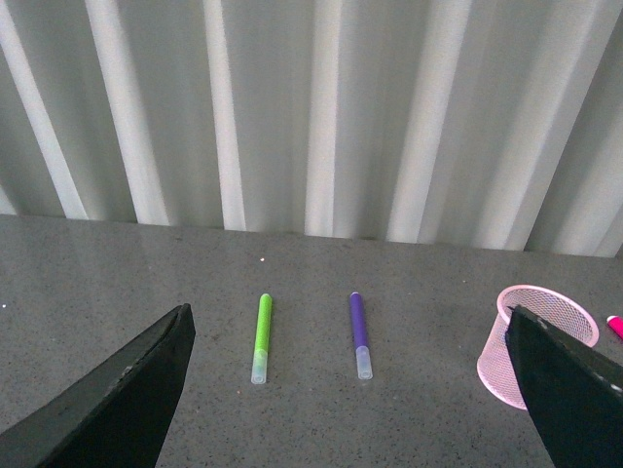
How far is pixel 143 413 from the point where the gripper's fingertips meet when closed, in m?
0.051

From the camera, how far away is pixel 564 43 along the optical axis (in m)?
0.502

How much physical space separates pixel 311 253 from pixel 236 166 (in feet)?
0.602

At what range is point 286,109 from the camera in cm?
60.2

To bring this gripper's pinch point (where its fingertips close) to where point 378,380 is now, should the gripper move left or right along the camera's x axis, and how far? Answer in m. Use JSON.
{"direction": "right", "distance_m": 0.065}

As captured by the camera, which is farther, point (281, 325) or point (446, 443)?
point (281, 325)

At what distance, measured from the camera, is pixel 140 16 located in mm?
516

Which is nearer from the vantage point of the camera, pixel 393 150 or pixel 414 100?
pixel 414 100

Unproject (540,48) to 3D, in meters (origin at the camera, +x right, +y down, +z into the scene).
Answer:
(0.313, -0.260, 0.523)

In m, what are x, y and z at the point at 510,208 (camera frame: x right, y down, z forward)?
(0.330, -0.052, 0.638)

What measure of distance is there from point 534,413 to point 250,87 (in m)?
0.551

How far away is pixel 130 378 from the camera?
0.233ft

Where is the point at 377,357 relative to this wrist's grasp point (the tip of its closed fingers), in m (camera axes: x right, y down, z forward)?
(0.069, 0.116, 0.354)

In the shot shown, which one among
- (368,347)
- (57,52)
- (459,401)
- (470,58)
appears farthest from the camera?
(57,52)

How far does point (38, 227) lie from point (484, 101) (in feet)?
2.494

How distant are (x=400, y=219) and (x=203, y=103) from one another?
37.2cm

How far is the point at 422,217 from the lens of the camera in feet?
2.135

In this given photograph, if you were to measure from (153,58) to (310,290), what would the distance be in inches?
15.78

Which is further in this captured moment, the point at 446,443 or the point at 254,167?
the point at 254,167

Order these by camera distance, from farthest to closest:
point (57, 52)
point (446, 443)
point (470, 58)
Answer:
point (57, 52) > point (470, 58) > point (446, 443)

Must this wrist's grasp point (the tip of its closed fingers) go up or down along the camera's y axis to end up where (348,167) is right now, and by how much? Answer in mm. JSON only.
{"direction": "up", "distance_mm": 135}

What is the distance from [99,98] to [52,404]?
26.18 inches

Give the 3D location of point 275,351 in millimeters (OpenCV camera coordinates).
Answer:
(-41, 130, 454)

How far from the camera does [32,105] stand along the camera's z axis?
571 mm

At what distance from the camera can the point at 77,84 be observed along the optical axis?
1.940 ft

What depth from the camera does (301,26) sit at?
52.8cm

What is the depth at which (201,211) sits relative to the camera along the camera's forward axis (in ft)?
2.372
